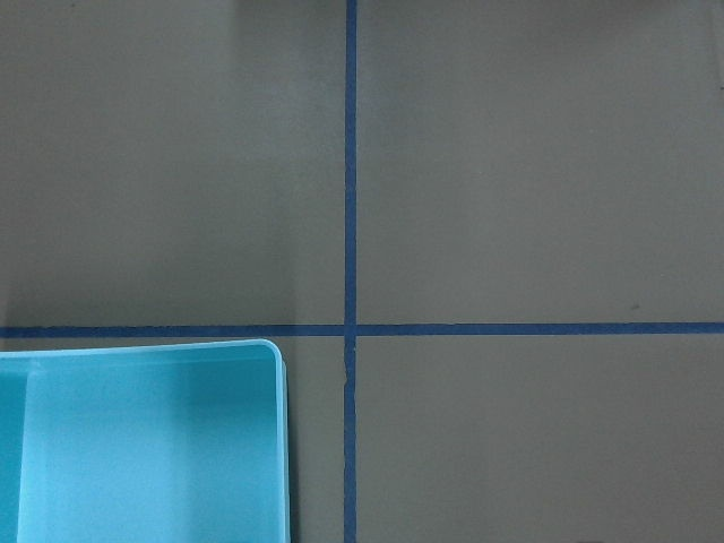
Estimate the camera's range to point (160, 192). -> 49.3 cm from the camera.
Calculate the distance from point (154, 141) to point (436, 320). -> Best guess: 31.7 cm.
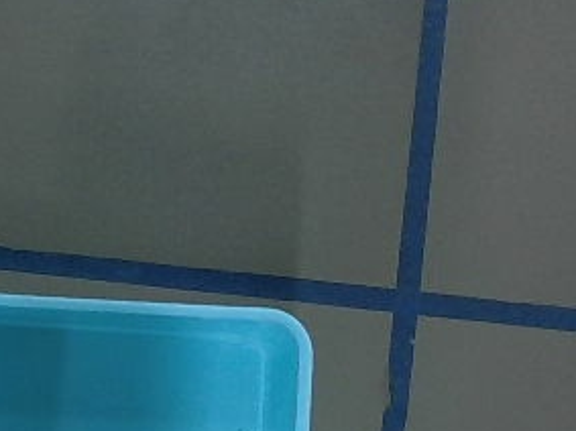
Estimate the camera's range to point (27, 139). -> 41.7 cm from the camera.
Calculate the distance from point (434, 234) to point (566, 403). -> Best guess: 9.2 cm.
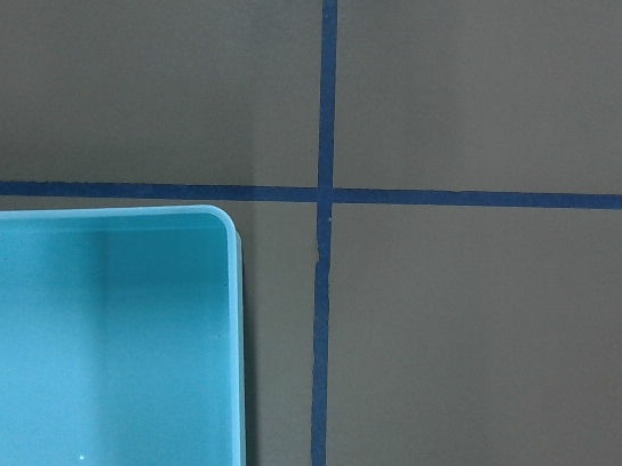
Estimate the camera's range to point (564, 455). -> 37.5 cm from the camera.
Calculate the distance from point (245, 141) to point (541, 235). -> Best guess: 21.9 cm.
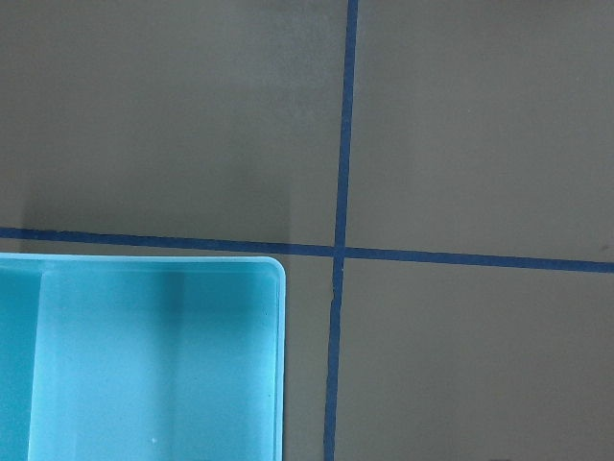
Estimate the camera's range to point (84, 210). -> 43.2 cm from the camera.
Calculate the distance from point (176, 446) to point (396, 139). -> Best guess: 36.2 cm.
